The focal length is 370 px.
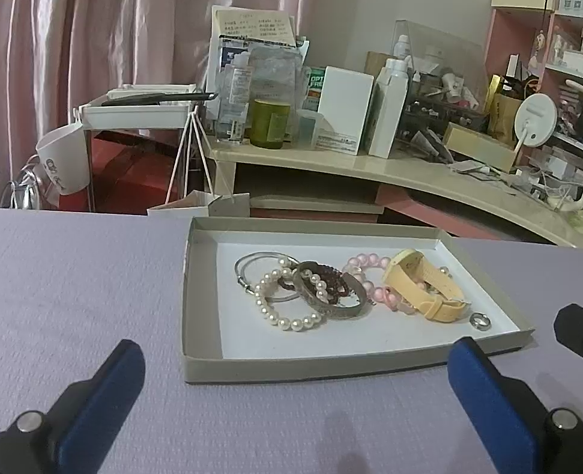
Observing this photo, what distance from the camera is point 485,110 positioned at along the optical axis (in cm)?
105.0

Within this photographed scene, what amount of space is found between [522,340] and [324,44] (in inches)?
38.40

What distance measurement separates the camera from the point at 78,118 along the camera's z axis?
0.547 meters

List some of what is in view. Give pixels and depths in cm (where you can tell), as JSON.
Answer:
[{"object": "dark bangle", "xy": [329, 291]}, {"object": "shallow grey tray", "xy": [203, 366], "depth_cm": 21.0}, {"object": "white side stand", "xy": [143, 108], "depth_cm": 57.2}, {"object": "pink curtain", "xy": [59, 0], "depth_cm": 65.2}, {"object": "silver ring", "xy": [481, 322]}, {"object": "yellow watch", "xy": [425, 285]}]

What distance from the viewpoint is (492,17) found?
100.4 cm

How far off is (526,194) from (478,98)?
1.380ft

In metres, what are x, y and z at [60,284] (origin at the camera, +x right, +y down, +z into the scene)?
(-0.201, 0.041, 0.275)

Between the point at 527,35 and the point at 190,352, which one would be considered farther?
the point at 527,35

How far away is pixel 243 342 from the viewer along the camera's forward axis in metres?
0.259

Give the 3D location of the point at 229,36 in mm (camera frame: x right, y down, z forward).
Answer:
(-139, -443, 722)

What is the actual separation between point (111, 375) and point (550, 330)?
0.408 metres

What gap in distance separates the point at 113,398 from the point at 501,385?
0.101 m

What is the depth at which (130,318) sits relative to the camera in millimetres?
260

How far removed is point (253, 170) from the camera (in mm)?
807

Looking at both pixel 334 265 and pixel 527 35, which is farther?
pixel 527 35

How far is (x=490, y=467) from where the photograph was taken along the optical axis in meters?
0.179

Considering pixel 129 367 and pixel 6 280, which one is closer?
pixel 129 367

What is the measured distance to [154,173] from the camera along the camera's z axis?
70.2 centimetres
